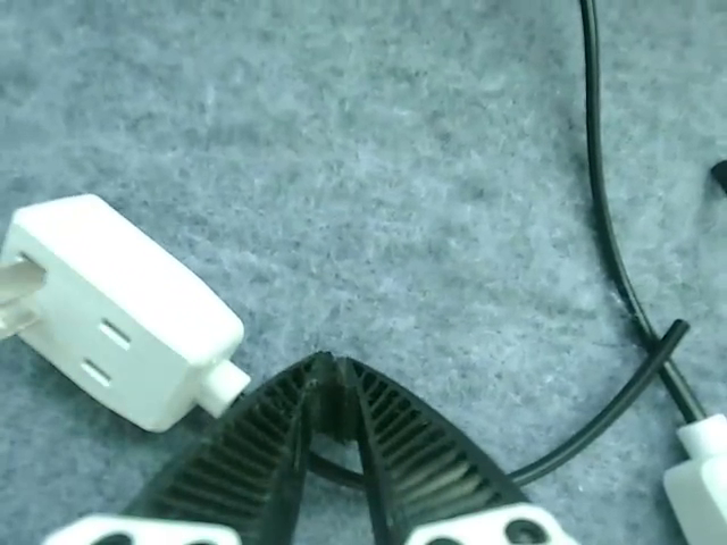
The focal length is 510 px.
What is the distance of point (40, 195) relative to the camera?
13.0 cm

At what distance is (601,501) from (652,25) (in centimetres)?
13.4

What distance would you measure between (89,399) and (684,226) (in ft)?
0.524

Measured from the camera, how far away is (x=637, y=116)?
0.477 feet

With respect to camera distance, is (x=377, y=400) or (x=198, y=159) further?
(x=198, y=159)

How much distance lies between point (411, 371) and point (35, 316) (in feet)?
0.275

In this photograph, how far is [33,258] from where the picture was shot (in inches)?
4.00

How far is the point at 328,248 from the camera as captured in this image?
0.133 m

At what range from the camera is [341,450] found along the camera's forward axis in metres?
0.124

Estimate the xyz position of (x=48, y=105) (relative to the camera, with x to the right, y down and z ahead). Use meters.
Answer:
(-0.087, -0.044, 0.135)

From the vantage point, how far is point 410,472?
0.083 m

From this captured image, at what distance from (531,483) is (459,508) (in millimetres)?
59

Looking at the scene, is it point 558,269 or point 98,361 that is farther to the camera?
point 558,269

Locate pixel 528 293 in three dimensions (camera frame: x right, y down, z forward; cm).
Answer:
(4.0, 0.5, 13.4)

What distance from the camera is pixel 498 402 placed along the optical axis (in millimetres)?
128

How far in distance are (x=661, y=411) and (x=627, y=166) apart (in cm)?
6.6

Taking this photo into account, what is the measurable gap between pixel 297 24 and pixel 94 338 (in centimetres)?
9.8

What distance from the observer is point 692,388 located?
0.437 ft

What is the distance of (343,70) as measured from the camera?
142 mm

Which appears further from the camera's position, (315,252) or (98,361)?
(315,252)

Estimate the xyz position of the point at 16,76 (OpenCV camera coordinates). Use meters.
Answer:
(-0.096, -0.052, 0.136)
